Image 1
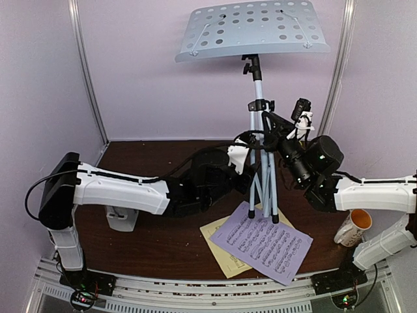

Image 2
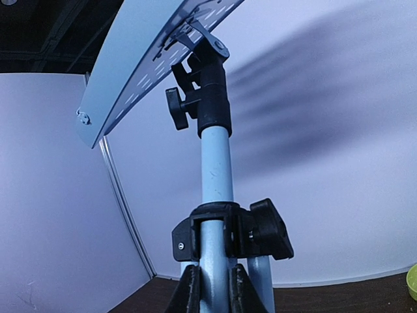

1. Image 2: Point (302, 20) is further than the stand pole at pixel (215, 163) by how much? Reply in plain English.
Just about 0.294 m.
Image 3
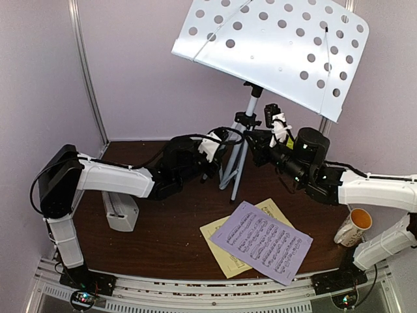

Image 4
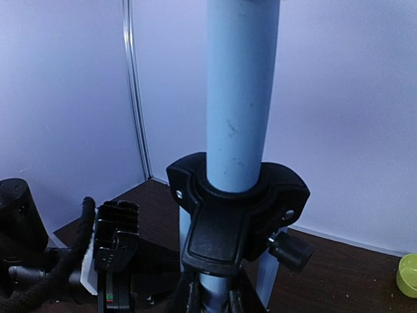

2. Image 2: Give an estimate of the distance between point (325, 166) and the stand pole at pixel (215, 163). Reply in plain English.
They're about 0.424 m apart.
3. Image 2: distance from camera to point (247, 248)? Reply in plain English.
It's roughly 0.104 m from the lens.
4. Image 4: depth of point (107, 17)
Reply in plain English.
It's about 0.625 m away.
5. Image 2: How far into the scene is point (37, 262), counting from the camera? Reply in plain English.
Close to 0.501 m.
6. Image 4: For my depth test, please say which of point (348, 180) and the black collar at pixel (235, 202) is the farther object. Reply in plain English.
point (348, 180)
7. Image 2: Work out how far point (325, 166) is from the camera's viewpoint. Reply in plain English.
Roughly 0.472 m.
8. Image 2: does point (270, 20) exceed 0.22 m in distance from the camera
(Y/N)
Y
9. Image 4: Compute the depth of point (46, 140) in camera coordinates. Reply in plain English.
Roughly 0.559 m from the viewpoint.
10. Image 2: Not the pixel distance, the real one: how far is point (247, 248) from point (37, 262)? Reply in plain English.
approx 0.769 m
